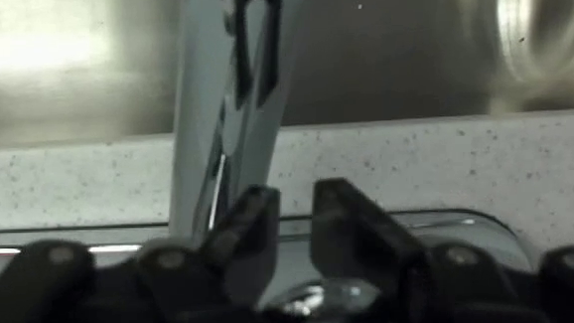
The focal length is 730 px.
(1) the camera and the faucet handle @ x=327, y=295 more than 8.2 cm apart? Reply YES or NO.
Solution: YES
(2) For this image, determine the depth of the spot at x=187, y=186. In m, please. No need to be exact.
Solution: approximately 0.19 m
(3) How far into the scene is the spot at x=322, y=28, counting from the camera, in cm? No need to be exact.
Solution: approximately 42 cm
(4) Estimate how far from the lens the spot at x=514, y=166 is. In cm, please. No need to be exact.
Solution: approximately 30 cm
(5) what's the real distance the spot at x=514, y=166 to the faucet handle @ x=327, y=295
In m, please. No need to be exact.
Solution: approximately 0.19 m
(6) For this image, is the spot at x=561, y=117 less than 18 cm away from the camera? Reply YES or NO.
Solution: NO
